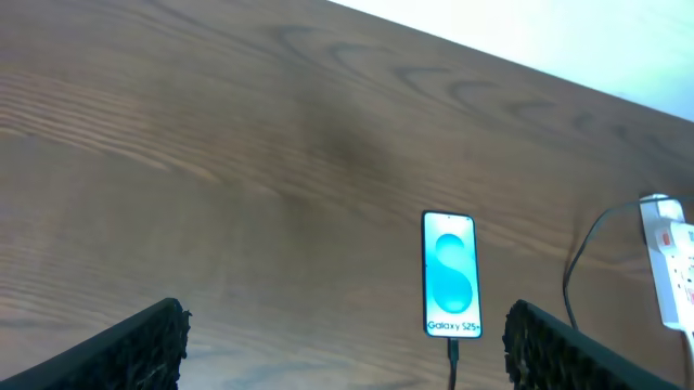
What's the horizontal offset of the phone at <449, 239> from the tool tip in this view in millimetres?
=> right 133 millimeters
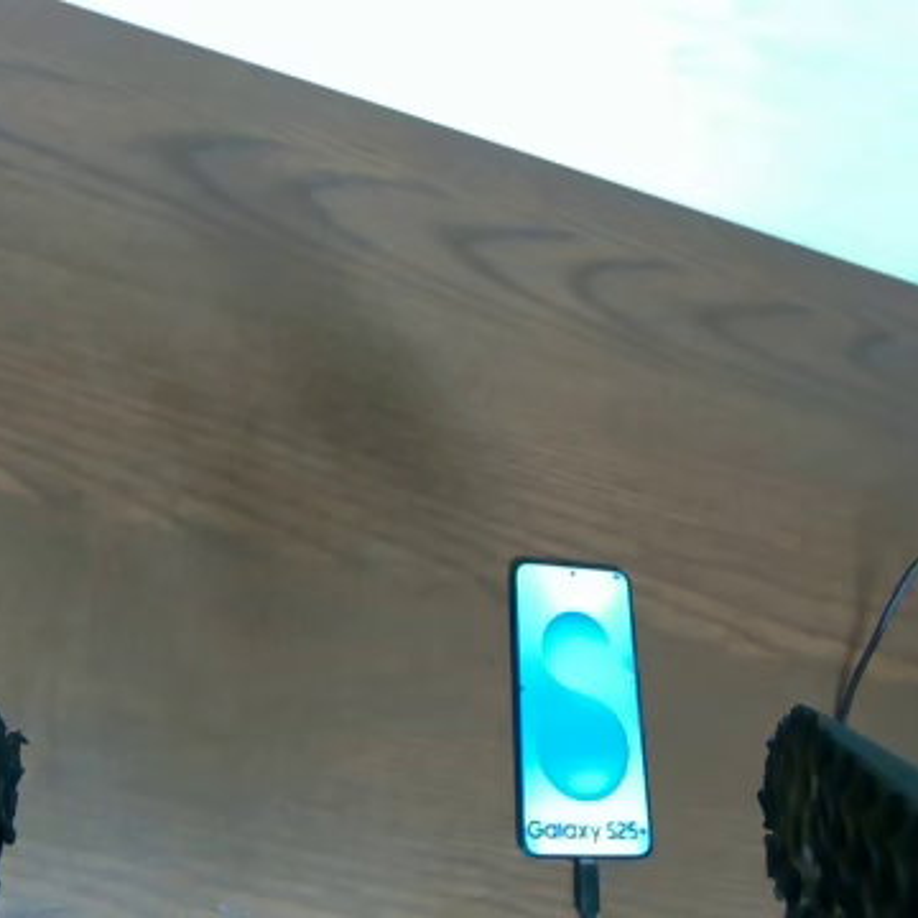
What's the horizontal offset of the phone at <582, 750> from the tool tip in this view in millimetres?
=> right 101 millimeters
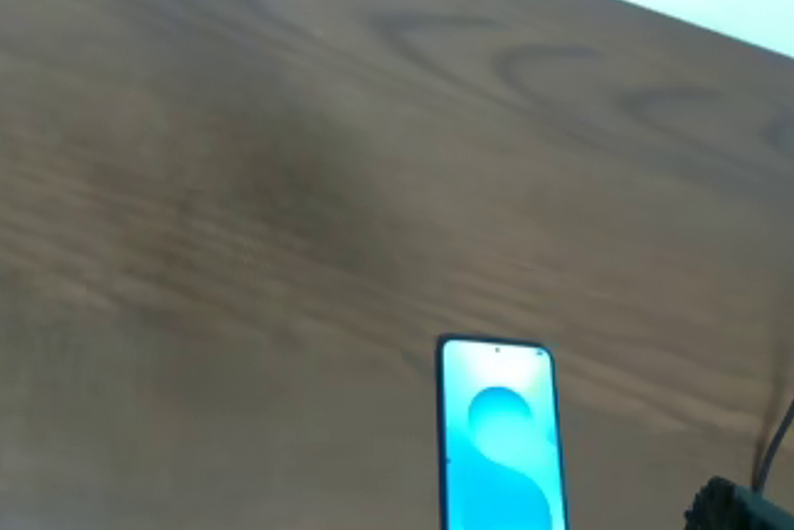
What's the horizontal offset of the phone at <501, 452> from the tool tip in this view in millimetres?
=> right 101 millimeters
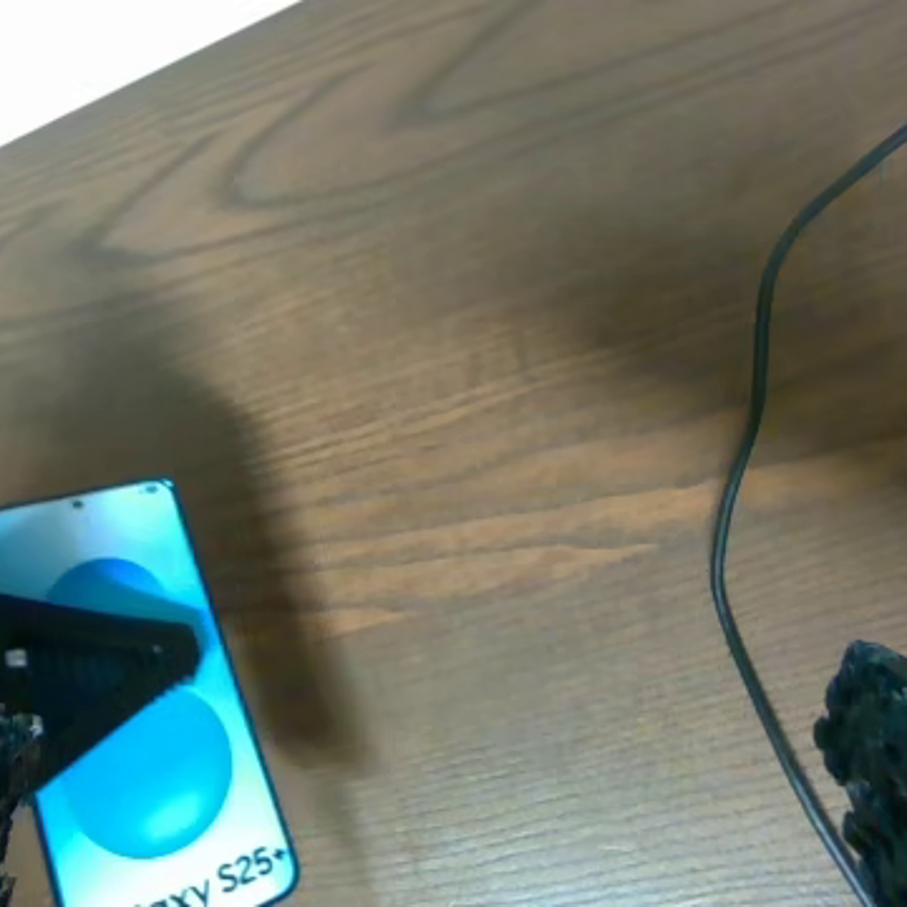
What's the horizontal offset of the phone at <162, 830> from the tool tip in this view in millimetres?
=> left 75 millimeters
